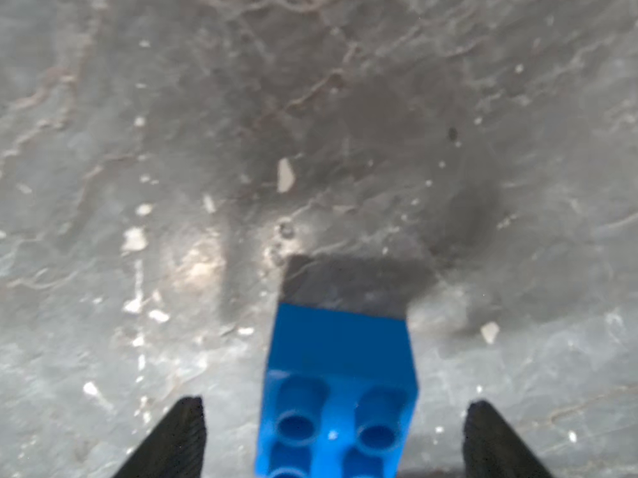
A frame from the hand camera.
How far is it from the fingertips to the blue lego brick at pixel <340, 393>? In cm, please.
1.3 cm
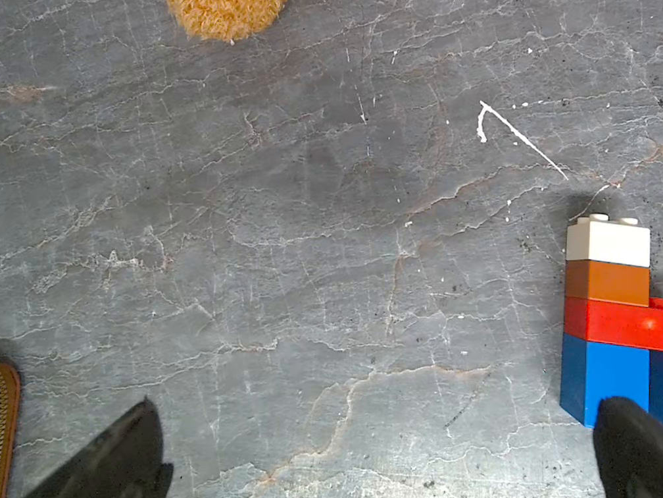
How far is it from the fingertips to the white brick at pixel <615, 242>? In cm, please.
18.5 cm
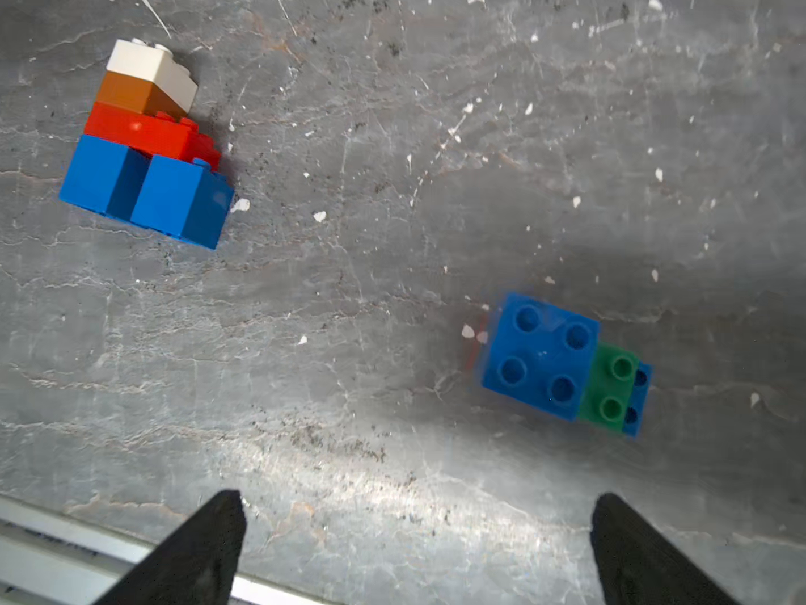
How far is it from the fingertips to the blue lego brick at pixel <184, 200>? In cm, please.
20.1 cm
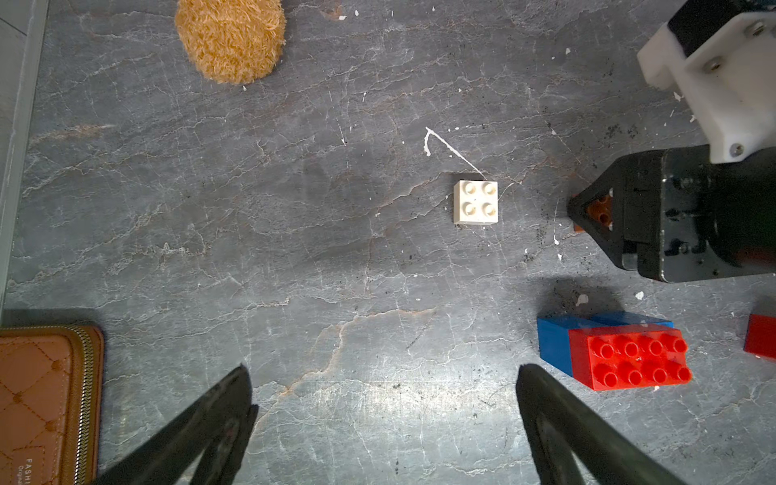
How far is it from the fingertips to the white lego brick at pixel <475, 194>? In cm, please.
16.3 cm
